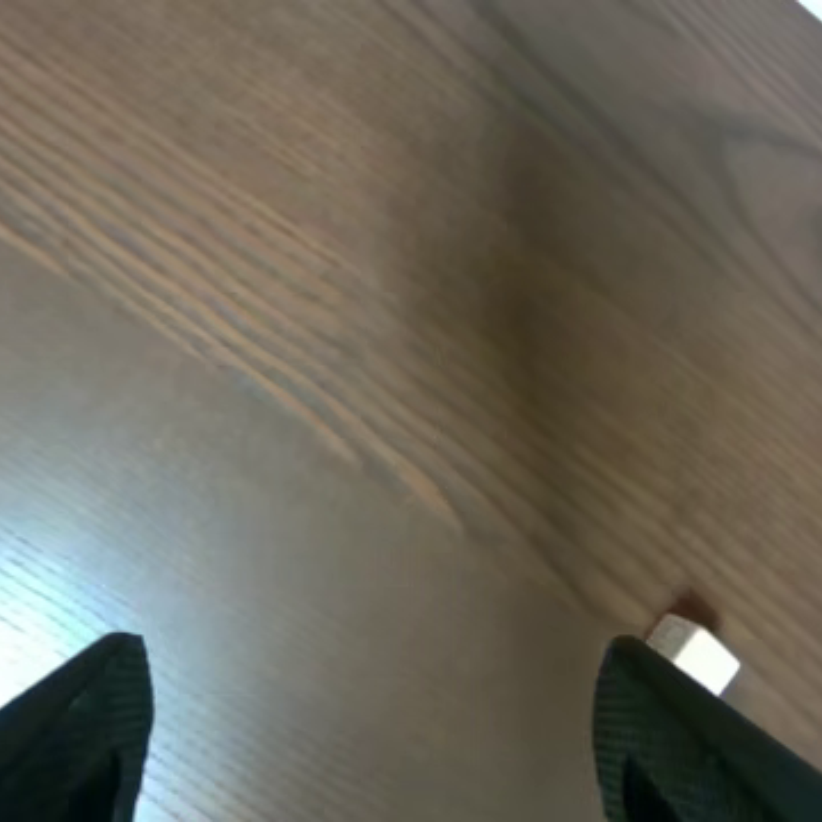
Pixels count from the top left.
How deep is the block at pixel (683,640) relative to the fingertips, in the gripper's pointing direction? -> 0.201 m forward.
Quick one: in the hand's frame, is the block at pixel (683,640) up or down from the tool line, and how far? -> Move the gripper 0.184 m down.
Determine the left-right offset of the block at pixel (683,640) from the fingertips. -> From here, 0.153 m to the right.
